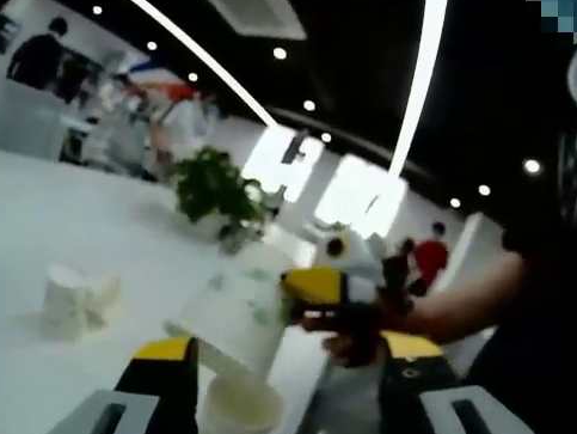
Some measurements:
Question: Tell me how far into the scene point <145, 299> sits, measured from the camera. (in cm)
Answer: It's roughly 38.8 centimeters from the lens.

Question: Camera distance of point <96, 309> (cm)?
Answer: Roughly 26.2 centimeters.

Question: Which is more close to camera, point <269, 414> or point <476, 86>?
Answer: Point <269, 414>, I think.

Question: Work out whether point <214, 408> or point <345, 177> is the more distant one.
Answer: point <345, 177>

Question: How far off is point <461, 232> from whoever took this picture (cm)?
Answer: 441.7 centimeters.

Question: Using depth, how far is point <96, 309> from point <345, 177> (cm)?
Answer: Looks like 534.3 centimeters.

